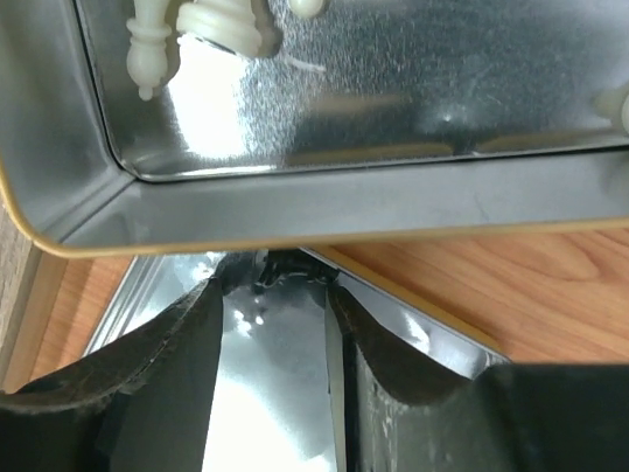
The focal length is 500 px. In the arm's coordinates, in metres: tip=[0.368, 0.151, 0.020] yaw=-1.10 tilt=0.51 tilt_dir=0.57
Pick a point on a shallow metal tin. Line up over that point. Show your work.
Shallow metal tin: pixel (469, 46)
Where the gripper would land: (272, 285)
Gap right in the picture ≈ 0.050 m
Gap up in the picture ≈ 0.068 m
Picture right, in the arm's axes = (cos(yaw), sin(yaw)) = (cos(-1.10), sin(-1.10)) = (0.454, -0.891)
Picture up, in the arm's axes = (-sin(yaw), cos(yaw)) = (0.891, 0.454)
Move = gap right * picture right + gap up * picture up = 0.050 * (0.454, -0.891) + 0.068 * (0.891, 0.454) = (0.083, -0.014) m
Target = tip + move = (0.368, 0.151) + (0.083, -0.014) = (0.451, 0.137) m
Distance to move = sqrt(0.083^2 + (-0.014)^2) = 0.084 m
Lined up to begin with (within 0.02 m)? 0.084 >= 0.02, so no
